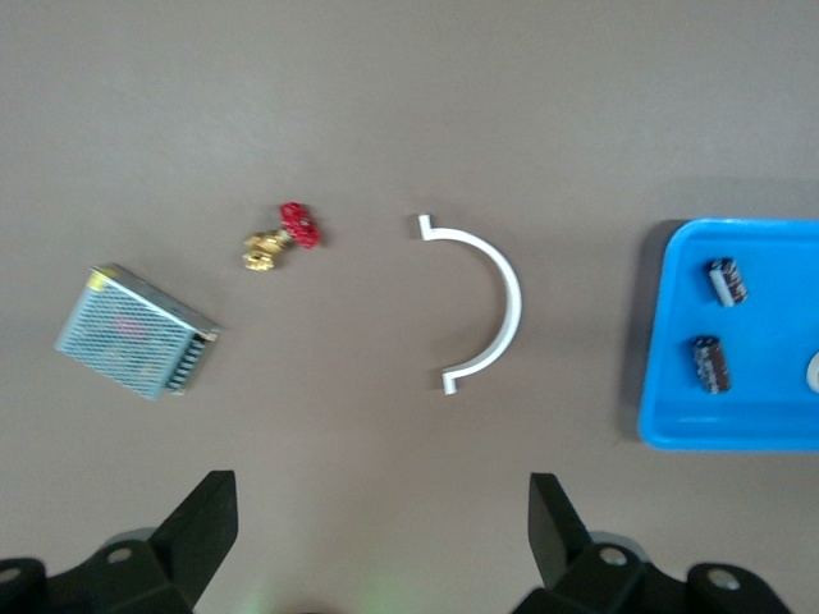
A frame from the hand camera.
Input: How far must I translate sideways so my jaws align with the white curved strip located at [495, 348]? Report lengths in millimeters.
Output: right: 99mm
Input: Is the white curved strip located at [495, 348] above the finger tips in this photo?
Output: yes
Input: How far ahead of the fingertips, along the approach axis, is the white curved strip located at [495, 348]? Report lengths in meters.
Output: 0.375m
